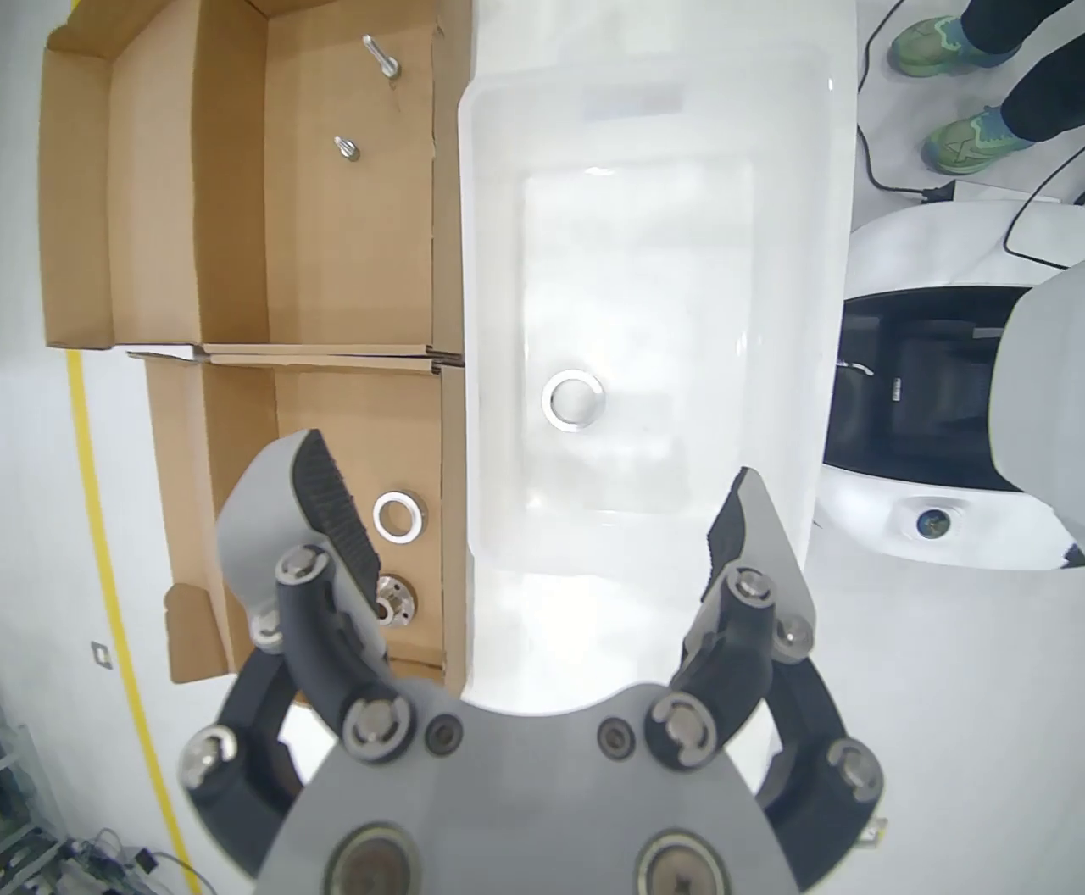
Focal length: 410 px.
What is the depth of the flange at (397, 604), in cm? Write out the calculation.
Real size ≈ 4.8 cm
Edge pixels: (397, 577), (397, 625)
Apparent size = 625 - 577 = 48 px
Distance = focal length · real size / apparent size = 410 · 4.8 / 48 = 41.0 cm
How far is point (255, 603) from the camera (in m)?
0.082
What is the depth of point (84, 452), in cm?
146.8
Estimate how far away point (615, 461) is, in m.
0.336
